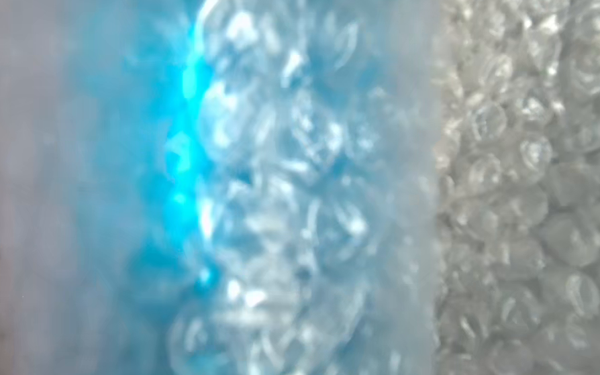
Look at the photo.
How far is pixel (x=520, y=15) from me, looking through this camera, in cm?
12.0 centimeters
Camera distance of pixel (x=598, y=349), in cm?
14.6 centimeters
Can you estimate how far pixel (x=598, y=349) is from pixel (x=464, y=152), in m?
0.067 meters
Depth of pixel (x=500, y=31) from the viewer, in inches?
4.7 inches
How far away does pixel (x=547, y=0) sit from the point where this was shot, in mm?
120 millimeters
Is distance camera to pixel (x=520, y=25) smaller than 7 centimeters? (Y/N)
N
